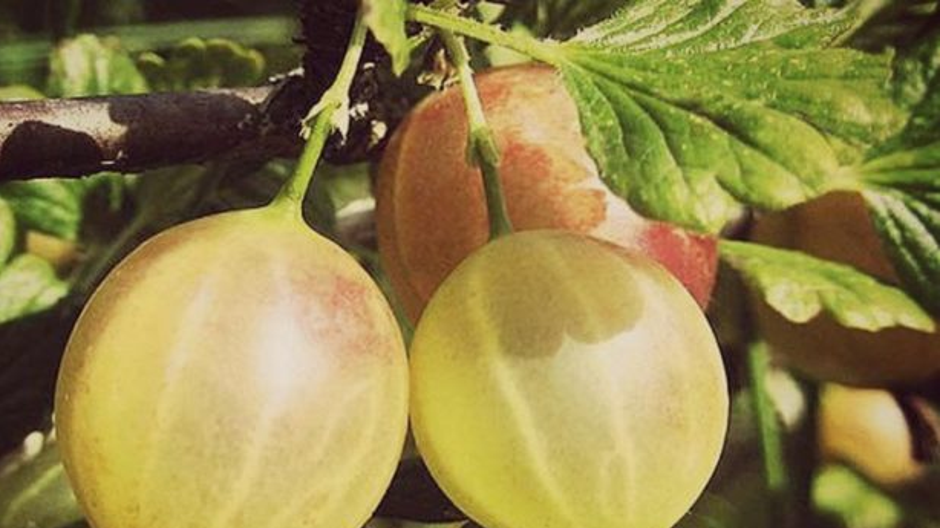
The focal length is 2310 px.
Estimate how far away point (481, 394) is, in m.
0.115
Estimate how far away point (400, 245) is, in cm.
13.8
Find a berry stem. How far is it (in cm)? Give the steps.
Position in the image: (479, 138)
Edges: (452, 32), (504, 234)
Apparent size = √((504 − 452)² + (234 − 32)²) = 209 px
True size ≈ 1.1 cm
Distance = focal length × true size ÷ apparent size = 2310 × 1.1 ÷ 209 = 12.2 cm
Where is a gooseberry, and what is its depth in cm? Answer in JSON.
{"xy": [231, 404], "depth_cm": 10.9}
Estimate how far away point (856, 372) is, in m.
0.162
